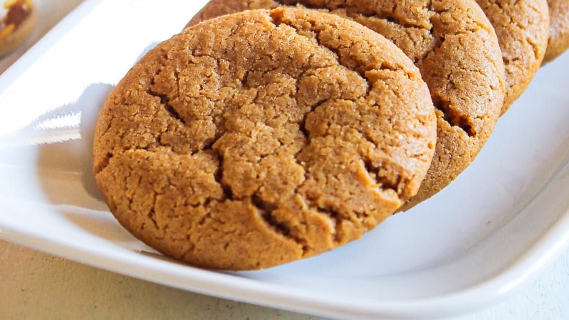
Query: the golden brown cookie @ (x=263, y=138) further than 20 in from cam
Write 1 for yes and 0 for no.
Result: 0
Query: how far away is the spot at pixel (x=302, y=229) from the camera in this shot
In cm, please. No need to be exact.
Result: 28 cm
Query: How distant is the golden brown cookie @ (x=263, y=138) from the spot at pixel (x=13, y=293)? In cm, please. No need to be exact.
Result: 6 cm
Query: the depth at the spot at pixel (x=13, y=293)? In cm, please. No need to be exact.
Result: 30 cm
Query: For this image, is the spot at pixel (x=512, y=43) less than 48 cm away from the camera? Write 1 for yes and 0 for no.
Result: 1
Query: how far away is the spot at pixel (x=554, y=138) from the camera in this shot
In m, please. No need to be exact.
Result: 0.34 m
